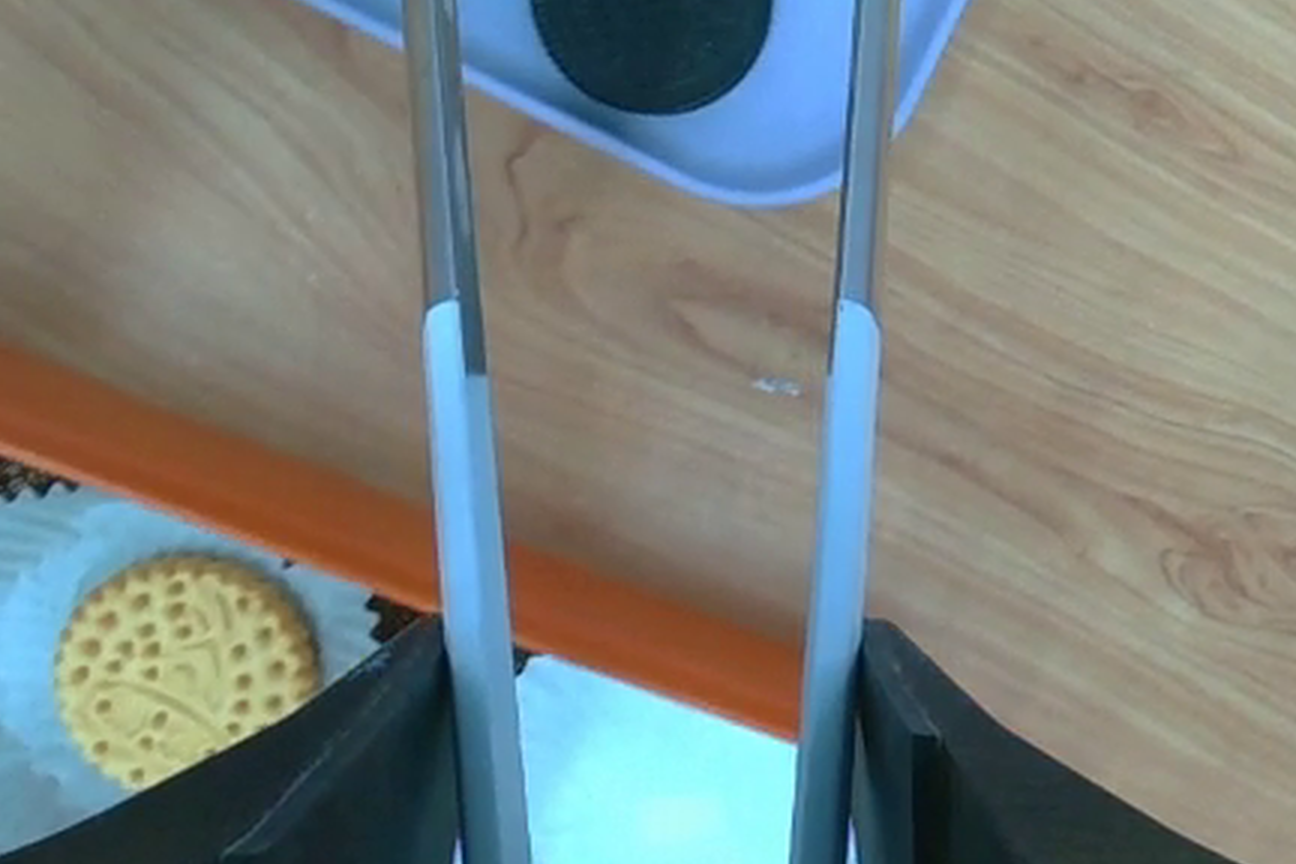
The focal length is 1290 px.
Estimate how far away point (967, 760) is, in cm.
9.7
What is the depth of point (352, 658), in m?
0.248
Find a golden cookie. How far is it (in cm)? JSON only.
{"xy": [184, 649], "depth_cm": 24.6}
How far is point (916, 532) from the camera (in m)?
0.283
